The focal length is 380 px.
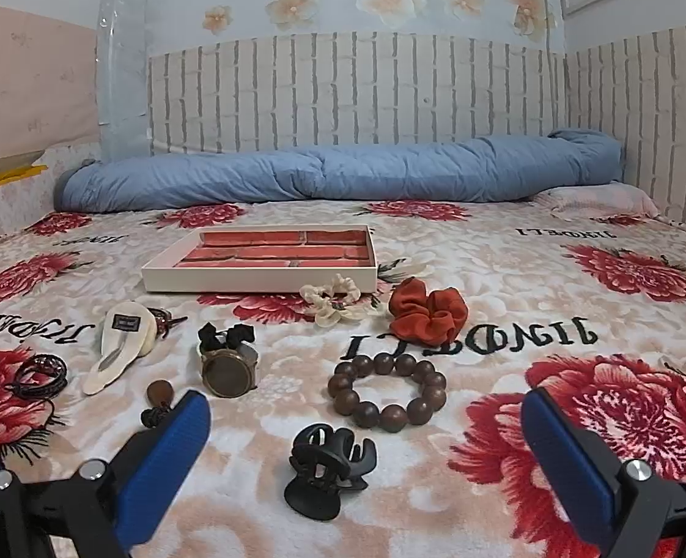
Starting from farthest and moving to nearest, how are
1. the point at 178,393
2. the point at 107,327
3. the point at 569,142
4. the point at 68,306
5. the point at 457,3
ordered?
1. the point at 457,3
2. the point at 569,142
3. the point at 68,306
4. the point at 107,327
5. the point at 178,393

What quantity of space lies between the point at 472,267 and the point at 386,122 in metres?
1.053

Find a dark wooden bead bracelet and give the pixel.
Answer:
[387,391]

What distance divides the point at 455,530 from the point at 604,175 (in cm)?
120.6

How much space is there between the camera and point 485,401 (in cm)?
26.5

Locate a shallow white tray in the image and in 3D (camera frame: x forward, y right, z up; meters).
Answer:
[253,276], at (0.474, -0.115, 0.003)

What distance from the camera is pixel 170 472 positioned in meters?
0.082

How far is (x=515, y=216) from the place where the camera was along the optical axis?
2.998ft

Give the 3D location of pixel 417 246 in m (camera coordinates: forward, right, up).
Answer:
(0.655, 0.131, 0.057)

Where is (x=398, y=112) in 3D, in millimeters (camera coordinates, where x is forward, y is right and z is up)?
(1394, 215, 664)

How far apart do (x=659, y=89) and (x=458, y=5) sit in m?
0.874

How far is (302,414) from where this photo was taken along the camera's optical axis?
26.3 centimetres

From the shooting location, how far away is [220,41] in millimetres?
1277

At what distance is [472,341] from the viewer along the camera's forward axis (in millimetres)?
360

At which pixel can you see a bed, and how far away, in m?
(485,552), 0.144 m

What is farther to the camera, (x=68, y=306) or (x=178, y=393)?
(x=68, y=306)

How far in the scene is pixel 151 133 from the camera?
55.83 inches

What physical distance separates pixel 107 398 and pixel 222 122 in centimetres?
139.7

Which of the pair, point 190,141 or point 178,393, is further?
point 190,141

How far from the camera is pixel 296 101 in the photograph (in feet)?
4.537
